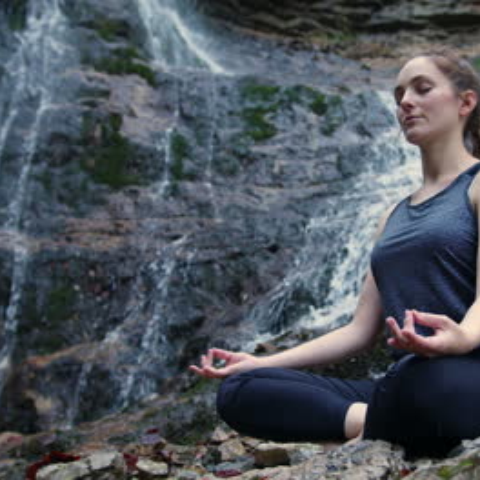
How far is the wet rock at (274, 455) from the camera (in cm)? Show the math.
Edge pixels: (252, 454), (290, 452)
True size ≈ 16.4 cm
Size in the image = √((290 − 252)² + (454 − 452)²) = 38 px
Focal length ≈ 690 px
Distance = focal length × true size / size in the image = 690 × 16.4 / 38 = 297.8 cm
